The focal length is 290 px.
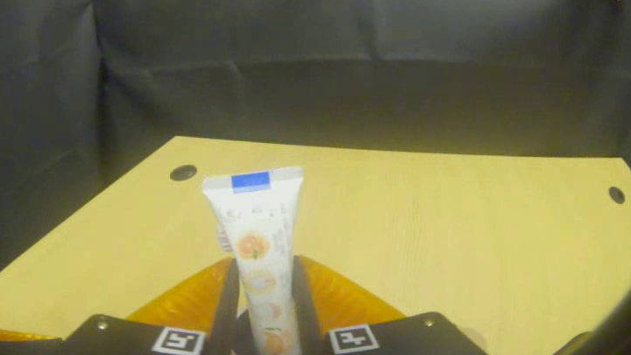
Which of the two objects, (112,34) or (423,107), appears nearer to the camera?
(423,107)

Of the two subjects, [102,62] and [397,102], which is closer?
[397,102]

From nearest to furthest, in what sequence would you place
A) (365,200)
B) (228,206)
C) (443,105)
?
1. (228,206)
2. (365,200)
3. (443,105)

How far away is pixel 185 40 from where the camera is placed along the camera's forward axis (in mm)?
532

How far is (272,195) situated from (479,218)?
13.17 inches

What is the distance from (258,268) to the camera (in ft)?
0.419

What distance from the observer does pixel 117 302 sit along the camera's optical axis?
0.238 m

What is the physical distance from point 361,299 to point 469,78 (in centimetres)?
46.1

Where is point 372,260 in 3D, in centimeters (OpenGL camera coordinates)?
(6.8, -10.9, -30.9)

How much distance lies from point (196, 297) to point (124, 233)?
0.328 metres

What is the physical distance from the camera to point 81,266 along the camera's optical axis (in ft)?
0.892

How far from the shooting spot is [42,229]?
0.566 metres

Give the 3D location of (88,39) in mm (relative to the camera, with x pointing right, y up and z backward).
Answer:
(-702, 472, -562)

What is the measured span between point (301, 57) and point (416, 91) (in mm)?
228

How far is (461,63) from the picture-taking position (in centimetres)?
40.0

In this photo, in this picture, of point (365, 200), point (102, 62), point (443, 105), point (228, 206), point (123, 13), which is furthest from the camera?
point (102, 62)

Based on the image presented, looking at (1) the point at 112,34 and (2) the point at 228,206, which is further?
(1) the point at 112,34

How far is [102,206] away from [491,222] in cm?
60.5

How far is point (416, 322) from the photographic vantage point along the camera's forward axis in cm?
8.0

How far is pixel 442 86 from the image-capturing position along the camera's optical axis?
438 millimetres

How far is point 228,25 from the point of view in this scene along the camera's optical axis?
48.8 centimetres

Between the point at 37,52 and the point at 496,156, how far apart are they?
1.189 metres

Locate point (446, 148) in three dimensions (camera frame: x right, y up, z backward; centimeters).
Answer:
(25.6, 5.4, -50.4)
